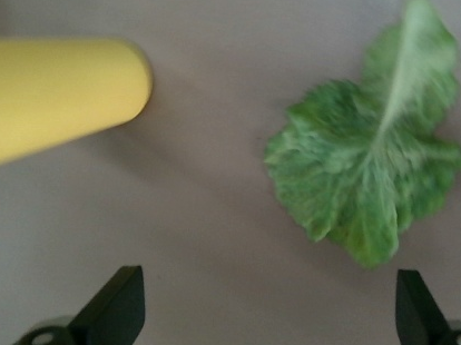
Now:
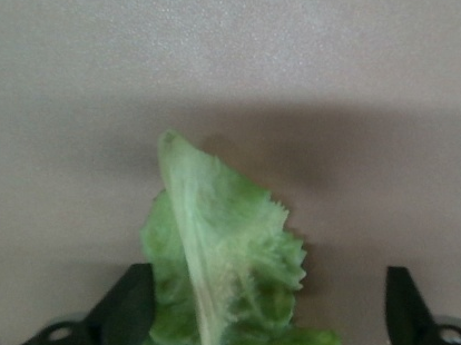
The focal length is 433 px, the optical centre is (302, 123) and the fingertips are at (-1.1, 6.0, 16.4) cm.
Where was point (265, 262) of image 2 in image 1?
[435, 83]
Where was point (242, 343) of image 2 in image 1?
[403, 128]
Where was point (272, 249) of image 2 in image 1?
[441, 78]
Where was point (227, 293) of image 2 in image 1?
[409, 91]
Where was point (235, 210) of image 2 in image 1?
[433, 45]
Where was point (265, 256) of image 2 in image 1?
[436, 80]
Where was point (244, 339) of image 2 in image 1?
[404, 127]
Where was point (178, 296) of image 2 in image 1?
[376, 89]
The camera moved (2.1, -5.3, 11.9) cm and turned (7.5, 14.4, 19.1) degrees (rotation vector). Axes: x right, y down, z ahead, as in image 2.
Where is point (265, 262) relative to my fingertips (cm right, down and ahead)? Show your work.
In image 1: (435, 83)
Lens distortion: small
Corrected for the turn = (435, 83) rotated by (-7.5, -14.4, -19.1) degrees = (313, 118)
Shift in y = 118 - 262 = -144 px
Pixels from centre = 118 - 123 = -5 px
Depth = (focal length * move down - pixels from centre * move ahead) / shift = (433 * (-5.3) - (-5) * 11.9) / (-144) = (-2294.9 - (-59.5)) / (-144) = -2235.4 / (-144) = 15.5 cm
Right of the camera = (x - centre x) * depth / focal length = (265 - 302) * 15.5 / 433 = -1.3 cm
Down from the camera = (y - centre y) * depth / focal length = (262 - 123) * 15.5 / 433 = 5.0 cm
From the fingertips = (right, down, depth) - fingertips = (-1.3, 5.0, 15.5) - (-1.1, 6.0, 16.4) = (-0.2, -1.0, -0.9) cm
Between the fingers? maybe
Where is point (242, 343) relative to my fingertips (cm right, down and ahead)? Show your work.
In image 1: (403, 128)
Lens distortion: small
Corrected for the turn = (403, 128) rotated by (-7.5, -14.4, -19.1) degrees = (300, 168)
Shift in y = 168 - 343 = -175 px
Pixels from centre = 168 - 123 = 45 px
Depth = (focal length * move down - pixels from centre * move ahead) / shift = (433 * (-5.3) - 45 * 11.9) / (-175) = (-2294.9 - 535.5) / (-175) = -2830.4 / (-175) = 16.2 cm
Right of the camera = (x - centre x) * depth / focal length = (242 - 302) * 16.2 / 433 = -2.2 cm
Down from the camera = (y - centre y) * depth / focal length = (343 - 123) * 16.2 / 433 = 8.2 cm
From the fingertips = (right, down, depth) - fingertips = (-2.2, 8.2, 16.2) - (-1.1, 6.0, 16.4) = (-1.1, 2.2, -0.2) cm
Between the fingers? no
